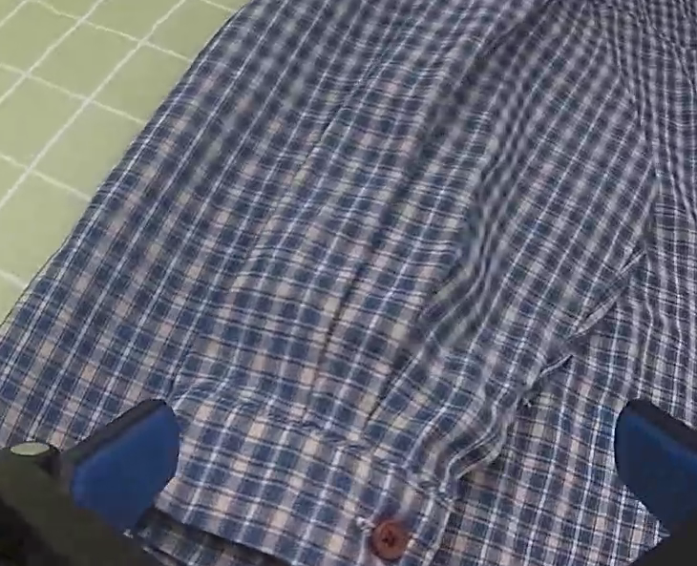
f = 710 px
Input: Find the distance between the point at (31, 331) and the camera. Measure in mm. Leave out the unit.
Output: 225
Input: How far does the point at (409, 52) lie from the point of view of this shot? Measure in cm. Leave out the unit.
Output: 30.0
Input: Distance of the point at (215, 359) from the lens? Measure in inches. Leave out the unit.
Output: 9.3
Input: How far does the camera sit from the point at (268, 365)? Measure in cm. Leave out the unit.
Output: 23.1
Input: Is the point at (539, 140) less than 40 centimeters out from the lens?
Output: Yes.
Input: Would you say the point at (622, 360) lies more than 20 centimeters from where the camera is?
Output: Yes.
